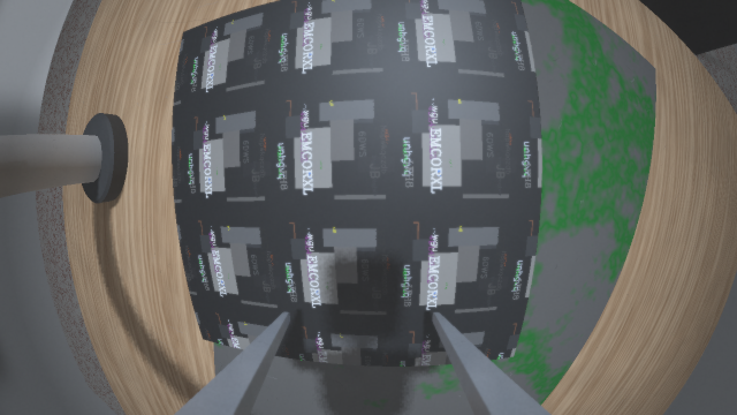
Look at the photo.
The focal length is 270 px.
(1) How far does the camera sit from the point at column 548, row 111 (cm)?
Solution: roughly 14.0 centimeters
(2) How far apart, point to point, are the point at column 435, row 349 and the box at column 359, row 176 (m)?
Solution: roughly 0.106 meters
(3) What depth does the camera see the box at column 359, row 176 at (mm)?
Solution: roughly 125 millimeters
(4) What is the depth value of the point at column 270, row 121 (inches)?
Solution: roughly 4.9 inches
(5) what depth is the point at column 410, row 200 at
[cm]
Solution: roughly 12.5 centimeters
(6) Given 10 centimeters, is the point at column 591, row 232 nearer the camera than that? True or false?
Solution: false
